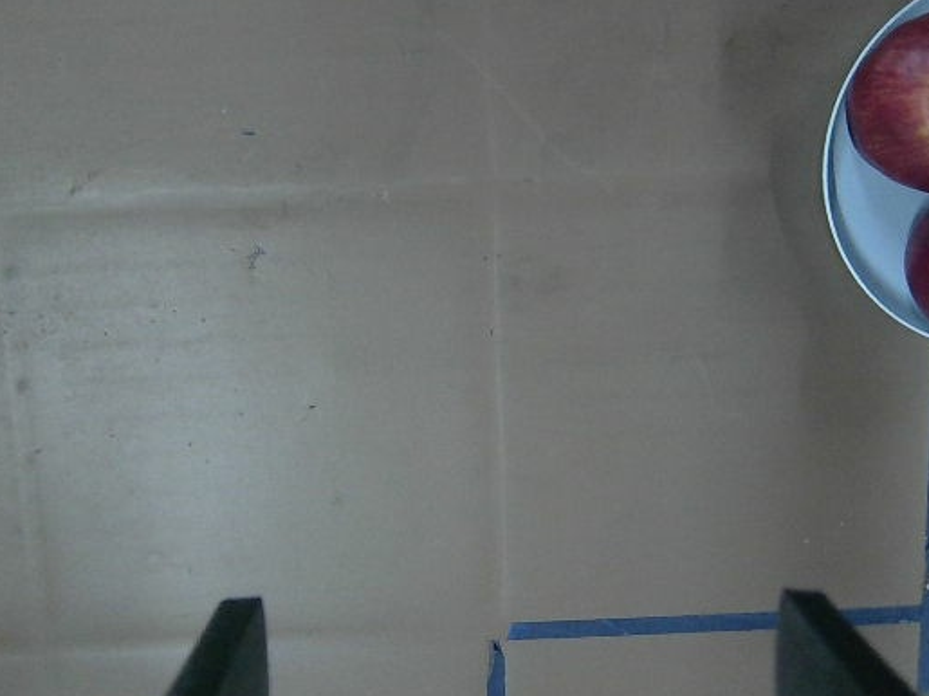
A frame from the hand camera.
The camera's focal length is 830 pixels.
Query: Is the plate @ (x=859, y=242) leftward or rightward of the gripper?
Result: That's right.
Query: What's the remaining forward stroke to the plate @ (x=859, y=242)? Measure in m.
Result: About 0.259 metres.
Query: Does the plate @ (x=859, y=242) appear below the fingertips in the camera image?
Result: No.
